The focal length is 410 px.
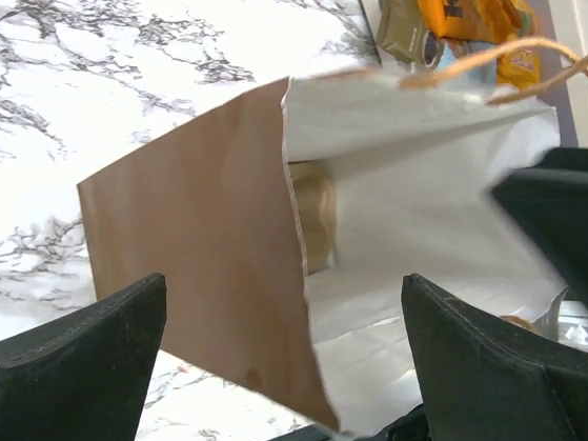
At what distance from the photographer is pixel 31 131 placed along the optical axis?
30.9 centimetres

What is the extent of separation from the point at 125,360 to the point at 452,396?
3.44 inches

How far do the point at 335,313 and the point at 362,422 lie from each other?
0.110 metres

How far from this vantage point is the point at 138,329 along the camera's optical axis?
4.83 inches

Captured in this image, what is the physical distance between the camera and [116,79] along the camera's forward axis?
349mm

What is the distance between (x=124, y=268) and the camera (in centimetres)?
25.0

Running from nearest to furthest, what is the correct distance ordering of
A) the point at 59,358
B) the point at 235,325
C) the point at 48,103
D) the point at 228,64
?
the point at 59,358, the point at 235,325, the point at 48,103, the point at 228,64

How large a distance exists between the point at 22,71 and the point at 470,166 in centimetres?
33.5

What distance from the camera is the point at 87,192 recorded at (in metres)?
0.299

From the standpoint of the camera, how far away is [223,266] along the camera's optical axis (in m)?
0.156

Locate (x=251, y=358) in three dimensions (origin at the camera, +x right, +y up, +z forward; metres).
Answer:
(-0.016, -0.051, 0.152)

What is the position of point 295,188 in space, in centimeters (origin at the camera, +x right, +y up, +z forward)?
(0.1, 3.1, 41.5)

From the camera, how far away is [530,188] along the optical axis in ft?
0.459

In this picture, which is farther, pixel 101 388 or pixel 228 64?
pixel 228 64

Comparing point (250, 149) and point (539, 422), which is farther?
point (250, 149)

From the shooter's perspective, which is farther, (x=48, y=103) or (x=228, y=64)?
(x=228, y=64)

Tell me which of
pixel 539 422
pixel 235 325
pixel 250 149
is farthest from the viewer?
pixel 235 325

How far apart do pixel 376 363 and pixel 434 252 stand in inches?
6.65

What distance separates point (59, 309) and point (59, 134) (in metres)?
0.135

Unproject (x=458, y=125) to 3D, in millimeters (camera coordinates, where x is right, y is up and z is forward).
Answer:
(111, 64, 277)

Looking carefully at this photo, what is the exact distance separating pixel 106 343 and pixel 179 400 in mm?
300

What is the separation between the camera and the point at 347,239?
403 mm

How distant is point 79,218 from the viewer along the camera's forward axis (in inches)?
12.83
